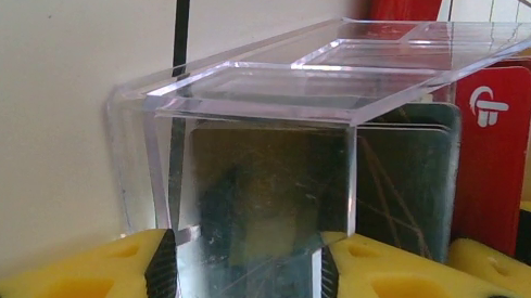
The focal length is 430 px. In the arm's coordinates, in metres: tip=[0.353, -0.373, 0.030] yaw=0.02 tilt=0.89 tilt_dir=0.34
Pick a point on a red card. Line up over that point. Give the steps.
Red card: at (493, 155)
Going straight down, the gripper lands at: (242, 248)
Error right in the picture: about 0.052 m
Error up in the picture: about 0.016 m
Picture right, in the arm's axes = (cos(yaw), sin(yaw)) = (cos(0.02), sin(0.02)) = (1.000, 0.020)
Picture up, in the arm's axes = (-sin(yaw), cos(yaw)) = (-0.020, 1.000)
Move = error right * picture right + error up * picture up = 0.052 * (1.000, 0.020) + 0.016 * (-0.020, 1.000) = (0.052, 0.017) m
New position = tip + move = (0.353, -0.373) + (0.052, 0.017) = (0.405, -0.356) m
Distance to move = sqrt(0.052^2 + 0.017^2) = 0.055 m
Lined up before moving (within 0.02 m)? 0.055 >= 0.02, so no
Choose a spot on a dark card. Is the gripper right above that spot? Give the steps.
Dark card: at (412, 177)
Going straight down, the gripper lands at: (242, 248)
Error right in the picture: about 0.020 m
Error up in the picture: about 0.018 m
Picture right, in the arm's axes = (cos(yaw), sin(yaw)) = (cos(0.02), sin(0.02)) = (1.000, 0.020)
Picture up, in the arm's axes = (-sin(yaw), cos(yaw)) = (-0.020, 1.000)
Move = error right * picture right + error up * picture up = 0.020 * (1.000, 0.020) + 0.018 * (-0.020, 1.000) = (0.020, 0.018) m
New position = tip + move = (0.353, -0.373) + (0.020, 0.018) = (0.373, -0.355) m
Distance to move = sqrt(0.020^2 + 0.018^2) = 0.027 m
Lined up (within 0.02 m)? 0.027 >= 0.02, so no
